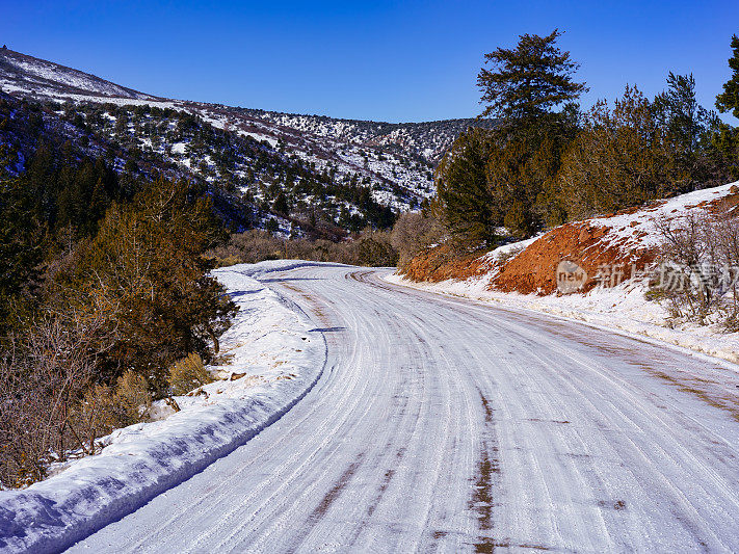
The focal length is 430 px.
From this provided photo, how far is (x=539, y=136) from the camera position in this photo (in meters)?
27.2

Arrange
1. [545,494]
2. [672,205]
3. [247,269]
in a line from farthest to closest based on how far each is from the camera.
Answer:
[247,269] > [672,205] > [545,494]

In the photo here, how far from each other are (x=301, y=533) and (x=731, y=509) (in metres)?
2.88

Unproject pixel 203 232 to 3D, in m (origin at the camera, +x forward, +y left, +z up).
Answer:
(12.79, 4.88, 1.31)

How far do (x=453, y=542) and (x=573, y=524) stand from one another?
0.80 metres

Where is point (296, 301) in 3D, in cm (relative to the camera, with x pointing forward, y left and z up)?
(1768, 295, -101)

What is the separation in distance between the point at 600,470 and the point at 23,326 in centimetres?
1605

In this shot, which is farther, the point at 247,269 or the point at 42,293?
the point at 247,269

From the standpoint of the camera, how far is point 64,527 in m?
2.77

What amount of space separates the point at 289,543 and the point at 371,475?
3.34 feet

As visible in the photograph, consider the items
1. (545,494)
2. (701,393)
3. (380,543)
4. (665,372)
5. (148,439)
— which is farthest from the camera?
(665,372)

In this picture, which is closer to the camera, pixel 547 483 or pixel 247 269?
pixel 547 483

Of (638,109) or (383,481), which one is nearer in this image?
(383,481)

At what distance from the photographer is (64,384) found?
505 cm

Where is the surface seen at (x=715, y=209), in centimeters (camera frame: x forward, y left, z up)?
(1224, -978, 191)

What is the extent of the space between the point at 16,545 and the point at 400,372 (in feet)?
17.2

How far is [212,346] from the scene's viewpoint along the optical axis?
39.6 ft

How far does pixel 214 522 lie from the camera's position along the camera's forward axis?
9.50 feet

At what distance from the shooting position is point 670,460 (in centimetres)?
368

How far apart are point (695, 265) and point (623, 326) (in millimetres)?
2094

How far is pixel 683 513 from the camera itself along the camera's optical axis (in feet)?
9.46

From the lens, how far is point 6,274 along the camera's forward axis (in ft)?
57.2

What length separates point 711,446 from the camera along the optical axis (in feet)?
13.0
